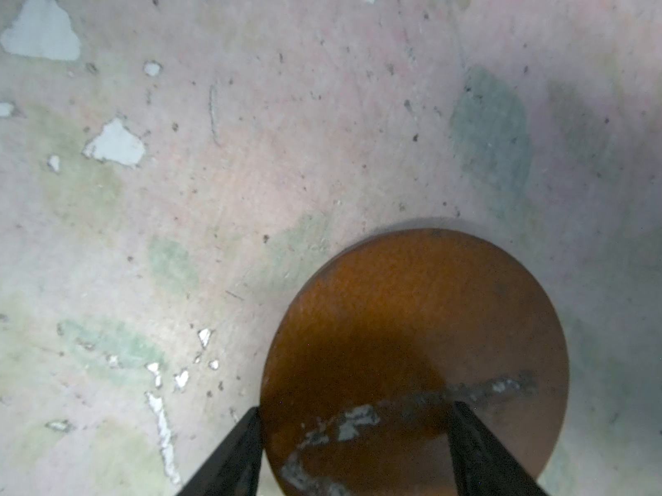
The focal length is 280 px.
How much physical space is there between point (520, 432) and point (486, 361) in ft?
0.10

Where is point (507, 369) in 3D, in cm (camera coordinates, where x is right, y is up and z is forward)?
(6.3, -4.0, 9.4)

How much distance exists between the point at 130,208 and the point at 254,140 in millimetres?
46

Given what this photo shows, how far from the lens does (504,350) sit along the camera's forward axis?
93 mm

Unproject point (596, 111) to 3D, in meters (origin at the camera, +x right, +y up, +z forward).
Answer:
(0.103, 0.049, 0.102)

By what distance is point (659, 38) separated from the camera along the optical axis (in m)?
0.10

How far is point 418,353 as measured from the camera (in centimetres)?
9.1

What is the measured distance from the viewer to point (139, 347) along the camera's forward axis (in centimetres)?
10.0

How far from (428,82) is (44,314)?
0.494 feet

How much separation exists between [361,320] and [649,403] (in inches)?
5.28

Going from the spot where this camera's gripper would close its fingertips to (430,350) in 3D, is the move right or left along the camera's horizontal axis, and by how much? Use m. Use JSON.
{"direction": "right", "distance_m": 0.026}

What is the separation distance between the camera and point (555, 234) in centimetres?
10.4

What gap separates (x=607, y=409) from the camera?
10.7 centimetres

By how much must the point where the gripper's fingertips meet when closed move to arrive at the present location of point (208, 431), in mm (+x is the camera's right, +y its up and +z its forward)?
(-51, -9, 9)

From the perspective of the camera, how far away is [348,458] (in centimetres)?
9.3

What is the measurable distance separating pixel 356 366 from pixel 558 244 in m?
0.09

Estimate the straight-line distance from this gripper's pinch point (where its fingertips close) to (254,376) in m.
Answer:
0.04

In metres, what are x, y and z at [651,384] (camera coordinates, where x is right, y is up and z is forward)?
(0.137, -0.054, 0.107)

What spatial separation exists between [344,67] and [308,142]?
0.03 metres

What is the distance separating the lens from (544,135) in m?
0.10

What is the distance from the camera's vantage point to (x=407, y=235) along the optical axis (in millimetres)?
89

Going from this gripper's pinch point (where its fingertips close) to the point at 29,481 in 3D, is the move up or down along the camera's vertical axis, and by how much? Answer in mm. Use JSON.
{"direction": "down", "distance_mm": 20}
